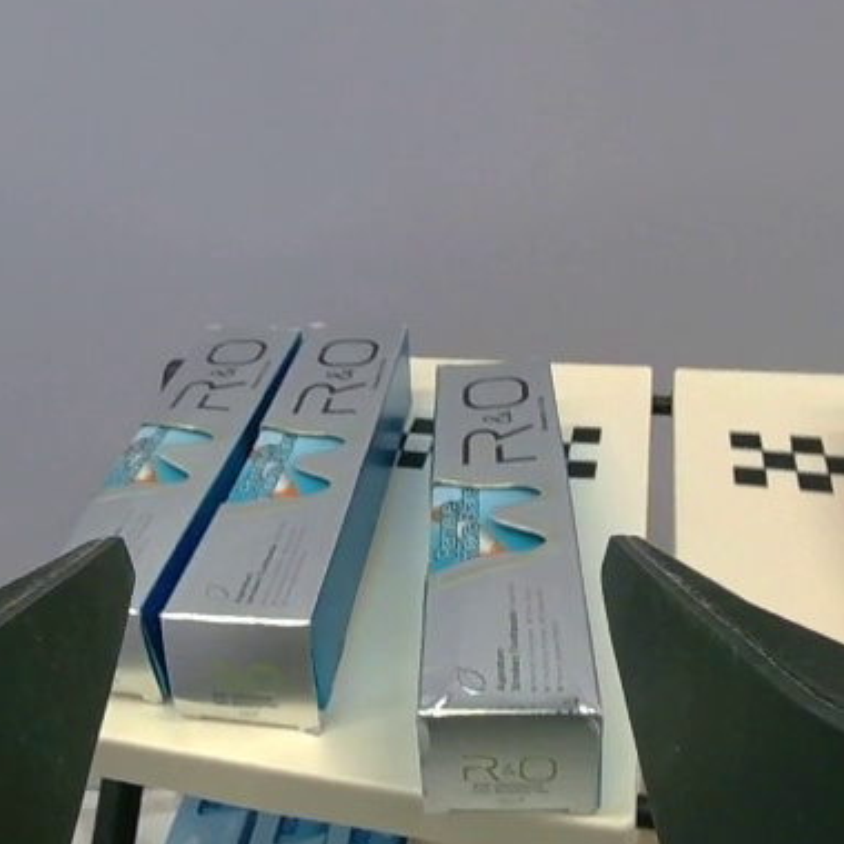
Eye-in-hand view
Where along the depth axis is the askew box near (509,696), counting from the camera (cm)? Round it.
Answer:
22
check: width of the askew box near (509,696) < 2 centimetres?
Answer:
No.
